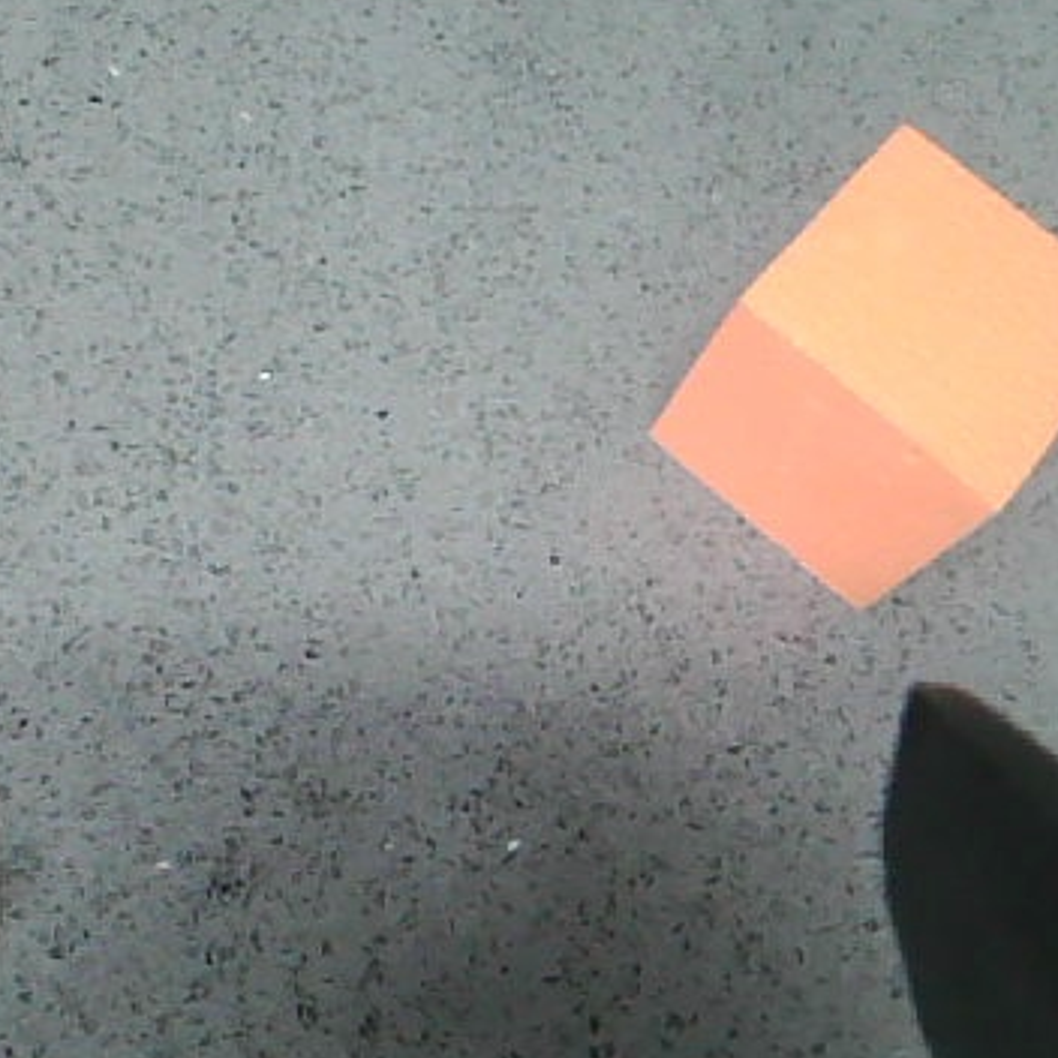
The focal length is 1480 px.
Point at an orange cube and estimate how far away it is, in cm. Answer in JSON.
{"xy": [876, 398], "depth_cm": 27.2}
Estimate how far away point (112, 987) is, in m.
0.264
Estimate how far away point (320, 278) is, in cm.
33.2
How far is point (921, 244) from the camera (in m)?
0.288
